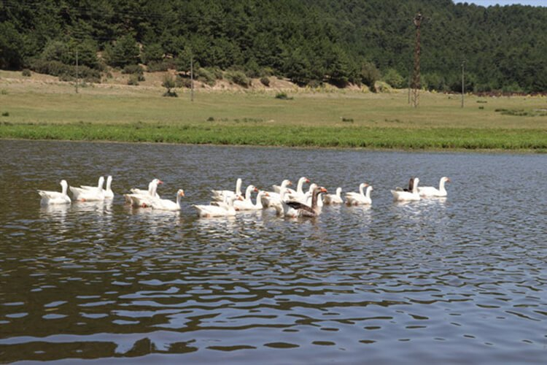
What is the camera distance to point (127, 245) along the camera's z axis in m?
18.0

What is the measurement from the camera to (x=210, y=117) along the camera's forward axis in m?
79.8

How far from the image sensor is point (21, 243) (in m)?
18.0

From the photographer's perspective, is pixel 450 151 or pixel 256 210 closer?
pixel 256 210

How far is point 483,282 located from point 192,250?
6.37 m

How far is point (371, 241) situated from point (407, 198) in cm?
891

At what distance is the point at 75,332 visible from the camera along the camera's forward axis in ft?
37.0

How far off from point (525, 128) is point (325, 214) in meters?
49.4

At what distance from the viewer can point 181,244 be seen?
18375 millimetres

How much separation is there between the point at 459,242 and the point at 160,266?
25.1 feet

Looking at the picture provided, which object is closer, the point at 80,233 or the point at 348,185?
the point at 80,233

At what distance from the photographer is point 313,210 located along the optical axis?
23.5 m

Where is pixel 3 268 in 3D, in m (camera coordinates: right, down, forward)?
(-5.16, 1.64, 15.27)

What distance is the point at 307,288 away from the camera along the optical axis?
1405cm

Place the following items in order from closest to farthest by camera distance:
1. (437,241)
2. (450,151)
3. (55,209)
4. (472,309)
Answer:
(472,309) < (437,241) < (55,209) < (450,151)

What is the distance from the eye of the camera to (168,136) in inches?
2191

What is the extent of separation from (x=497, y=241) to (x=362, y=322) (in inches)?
335

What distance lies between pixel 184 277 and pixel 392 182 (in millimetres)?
20106

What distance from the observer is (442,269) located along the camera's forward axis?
15938 millimetres

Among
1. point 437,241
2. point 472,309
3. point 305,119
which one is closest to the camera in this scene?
point 472,309

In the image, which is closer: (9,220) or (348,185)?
(9,220)

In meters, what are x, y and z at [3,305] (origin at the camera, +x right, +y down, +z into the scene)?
(-4.25, 1.93, 12.59)

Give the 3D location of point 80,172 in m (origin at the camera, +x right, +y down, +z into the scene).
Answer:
(-8.52, -0.43, 35.34)
